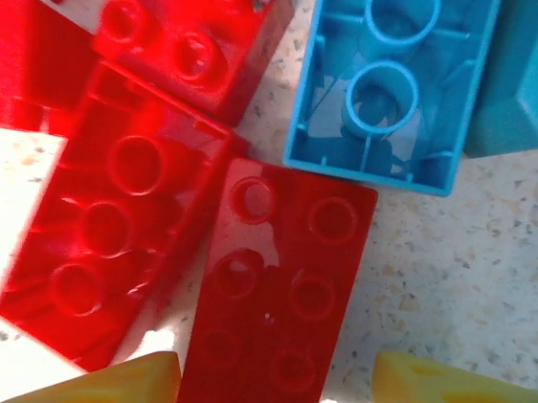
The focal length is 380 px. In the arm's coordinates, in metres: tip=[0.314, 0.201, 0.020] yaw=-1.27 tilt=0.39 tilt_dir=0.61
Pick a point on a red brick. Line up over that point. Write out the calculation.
Red brick: pixel (274, 323)
Spot straight below the gripper: (275, 369)
Gap right in the picture ≈ 0.002 m
Gap up in the picture ≈ 0.016 m
Picture right, in the arm's axes = (cos(yaw), sin(yaw)) = (cos(-1.27), sin(-1.27)) = (0.296, -0.955)
Picture up, in the arm's axes = (-sin(yaw), cos(yaw)) = (0.955, 0.296)
Move = gap right × picture right + gap up × picture up = 0.002 × (0.296, -0.955) + 0.016 × (0.955, 0.296) = (0.016, 0.003) m
Goal = tip + move = (0.314, 0.201) + (0.016, 0.003) = (0.330, 0.204) m
Distance to move = √(0.016² + 0.003²) = 0.016 m
Lined up already (within 0.02 m)? 0.016 < 0.02, so yes
